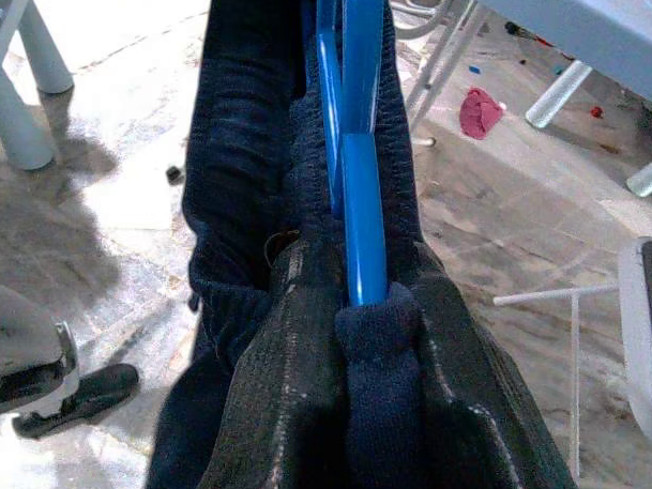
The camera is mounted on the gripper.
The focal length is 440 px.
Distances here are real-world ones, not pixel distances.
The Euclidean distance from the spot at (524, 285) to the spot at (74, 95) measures 1234 mm.
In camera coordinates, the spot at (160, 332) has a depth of 842 mm.
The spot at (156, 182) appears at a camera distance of 1007 mm.
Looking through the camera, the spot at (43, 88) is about 1040 mm away.
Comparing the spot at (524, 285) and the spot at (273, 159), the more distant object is the spot at (524, 285).
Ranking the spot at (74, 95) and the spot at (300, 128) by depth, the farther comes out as the spot at (74, 95).
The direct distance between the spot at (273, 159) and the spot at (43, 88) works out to 1178 mm.
